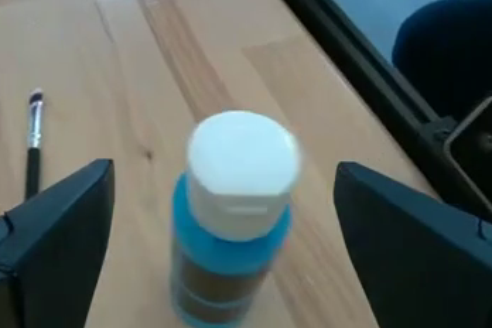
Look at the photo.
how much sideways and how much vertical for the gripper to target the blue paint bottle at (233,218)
right by 0.2 cm, then down by 0.7 cm

